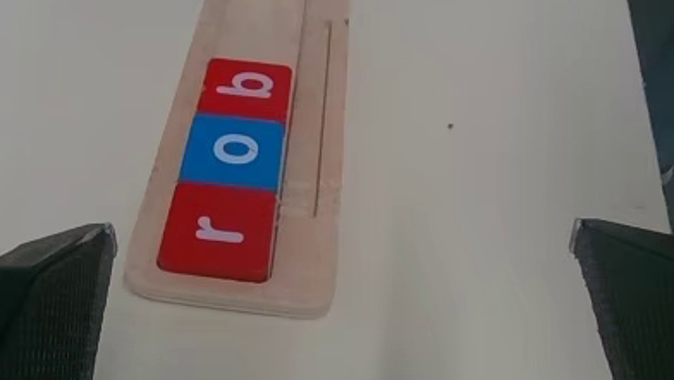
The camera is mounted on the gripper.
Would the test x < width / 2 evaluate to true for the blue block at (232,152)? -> yes
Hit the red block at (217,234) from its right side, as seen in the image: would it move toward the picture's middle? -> no
